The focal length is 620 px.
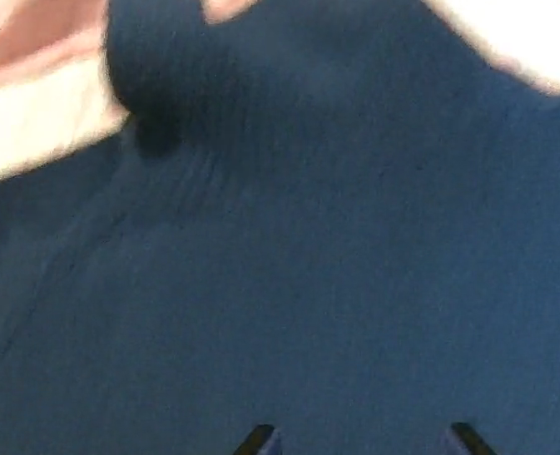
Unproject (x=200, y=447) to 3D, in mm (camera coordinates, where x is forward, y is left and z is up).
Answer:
(206, 29, -76)

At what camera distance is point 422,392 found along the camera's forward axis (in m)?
0.20

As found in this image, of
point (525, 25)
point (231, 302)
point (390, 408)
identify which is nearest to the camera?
point (390, 408)

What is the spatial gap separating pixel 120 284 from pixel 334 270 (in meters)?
0.09

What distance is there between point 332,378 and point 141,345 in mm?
79

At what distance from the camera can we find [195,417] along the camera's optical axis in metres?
0.21

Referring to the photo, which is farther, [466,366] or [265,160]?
[265,160]

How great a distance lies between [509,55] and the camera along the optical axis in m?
0.28

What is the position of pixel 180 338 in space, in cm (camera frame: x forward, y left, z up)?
(23.2, 3.8, -4.2)

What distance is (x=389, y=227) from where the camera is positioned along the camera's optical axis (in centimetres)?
22.8

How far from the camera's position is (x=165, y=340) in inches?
9.18

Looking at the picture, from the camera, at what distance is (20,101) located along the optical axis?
39.3 centimetres

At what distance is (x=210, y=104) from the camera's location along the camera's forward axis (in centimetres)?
29.7

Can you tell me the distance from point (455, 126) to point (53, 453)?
0.692ft

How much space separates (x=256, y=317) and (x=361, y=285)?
0.131ft

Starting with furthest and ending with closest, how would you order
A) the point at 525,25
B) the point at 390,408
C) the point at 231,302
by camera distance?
the point at 525,25
the point at 231,302
the point at 390,408

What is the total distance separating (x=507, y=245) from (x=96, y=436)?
0.560 feet

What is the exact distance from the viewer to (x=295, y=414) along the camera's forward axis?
202mm

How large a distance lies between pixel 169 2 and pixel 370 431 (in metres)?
0.25

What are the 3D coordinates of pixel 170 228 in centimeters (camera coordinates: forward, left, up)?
(26.5, 4.7, 0.0)

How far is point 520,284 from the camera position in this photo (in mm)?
206
